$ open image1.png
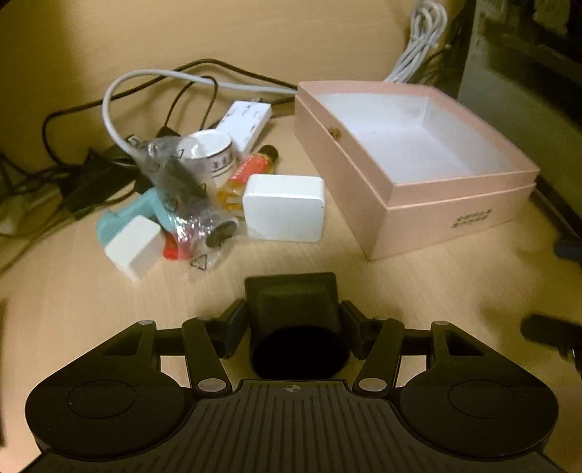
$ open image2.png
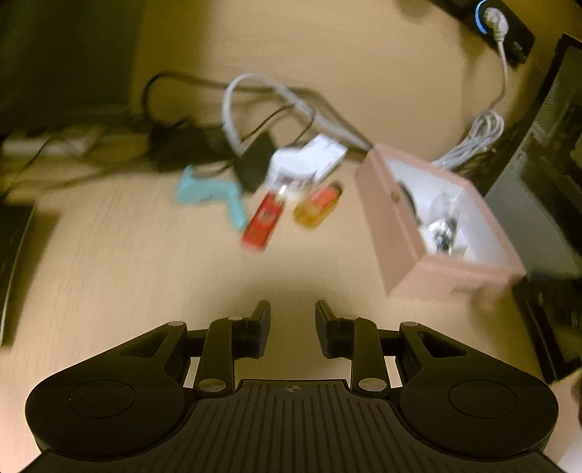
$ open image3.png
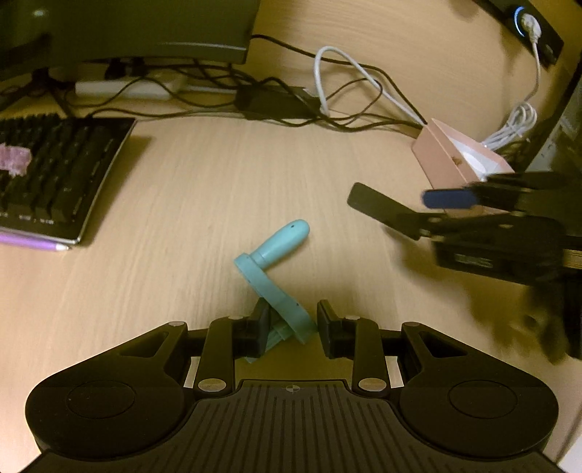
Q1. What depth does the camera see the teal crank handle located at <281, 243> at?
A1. The depth is 18.6 cm.

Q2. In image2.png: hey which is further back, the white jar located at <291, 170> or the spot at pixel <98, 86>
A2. I think the white jar located at <291, 170>.

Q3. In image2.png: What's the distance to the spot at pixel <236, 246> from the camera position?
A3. Close to 24.6 cm.

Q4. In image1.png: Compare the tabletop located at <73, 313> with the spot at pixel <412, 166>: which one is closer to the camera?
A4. Should be the tabletop located at <73, 313>.

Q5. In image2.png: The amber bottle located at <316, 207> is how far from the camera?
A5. 27.7 cm, roughly.

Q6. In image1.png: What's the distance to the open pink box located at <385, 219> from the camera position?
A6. About 16.4 cm from the camera.

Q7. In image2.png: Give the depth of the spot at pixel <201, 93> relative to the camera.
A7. The camera is 31.0 cm from the spot at pixel <201, 93>.

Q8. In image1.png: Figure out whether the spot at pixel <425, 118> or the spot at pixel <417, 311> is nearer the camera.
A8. The nearer one is the spot at pixel <417, 311>.

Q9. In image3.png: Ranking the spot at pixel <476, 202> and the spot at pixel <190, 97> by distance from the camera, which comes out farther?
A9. My answer is the spot at pixel <190, 97>.

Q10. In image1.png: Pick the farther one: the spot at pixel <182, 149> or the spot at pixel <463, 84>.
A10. The more distant is the spot at pixel <463, 84>.

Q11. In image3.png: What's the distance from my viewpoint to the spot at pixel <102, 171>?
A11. Somewhere near 17.6 cm.

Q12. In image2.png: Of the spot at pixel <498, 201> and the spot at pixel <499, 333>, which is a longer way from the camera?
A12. That's the spot at pixel <498, 201>.

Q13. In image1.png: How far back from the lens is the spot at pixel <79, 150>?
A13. The camera is 25.0 cm from the spot at pixel <79, 150>.

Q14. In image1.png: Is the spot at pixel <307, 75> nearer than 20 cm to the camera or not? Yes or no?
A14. No.

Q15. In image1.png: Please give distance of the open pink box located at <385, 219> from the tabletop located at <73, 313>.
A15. I get 23.8 cm.

